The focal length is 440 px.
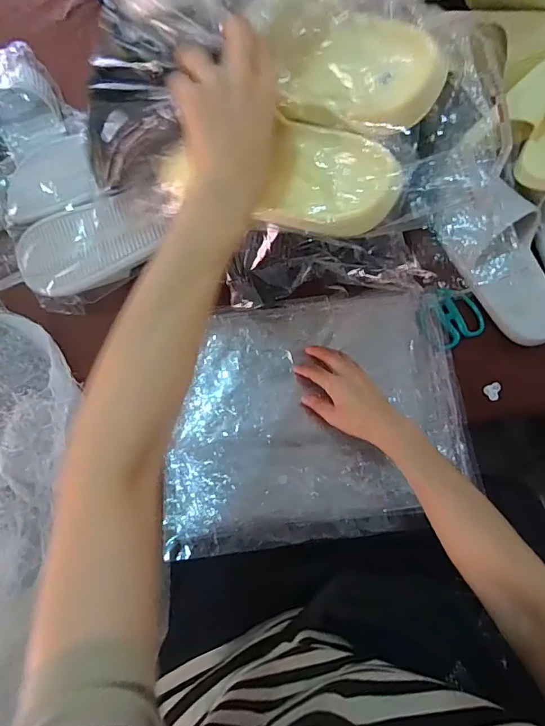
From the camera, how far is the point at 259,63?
336 millimetres

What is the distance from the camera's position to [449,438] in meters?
0.596

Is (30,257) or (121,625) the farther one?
(30,257)

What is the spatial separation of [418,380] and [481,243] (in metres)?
0.198

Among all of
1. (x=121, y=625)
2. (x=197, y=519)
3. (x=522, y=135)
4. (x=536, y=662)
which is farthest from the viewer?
(x=522, y=135)

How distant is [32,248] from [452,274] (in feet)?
1.933

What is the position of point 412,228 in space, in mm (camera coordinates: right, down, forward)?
(184, -177, 579)

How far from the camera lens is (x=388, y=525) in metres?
0.555

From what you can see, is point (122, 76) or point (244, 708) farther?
point (122, 76)

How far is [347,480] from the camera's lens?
576 mm

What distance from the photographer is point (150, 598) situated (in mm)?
234

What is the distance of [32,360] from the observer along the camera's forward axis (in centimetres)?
62.3

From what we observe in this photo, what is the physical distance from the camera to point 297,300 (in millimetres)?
637

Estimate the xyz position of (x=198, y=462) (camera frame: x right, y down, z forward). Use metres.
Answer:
(-0.096, 0.130, 0.571)

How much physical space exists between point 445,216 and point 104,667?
1.969 feet

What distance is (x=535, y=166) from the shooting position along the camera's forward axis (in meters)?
0.603

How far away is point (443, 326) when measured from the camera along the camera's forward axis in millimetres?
629

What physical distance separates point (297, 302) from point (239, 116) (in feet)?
1.092

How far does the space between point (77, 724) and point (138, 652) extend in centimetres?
4.3

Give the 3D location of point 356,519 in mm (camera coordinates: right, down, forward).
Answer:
(107, 199, 560)

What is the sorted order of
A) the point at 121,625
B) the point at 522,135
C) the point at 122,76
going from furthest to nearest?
the point at 522,135, the point at 122,76, the point at 121,625
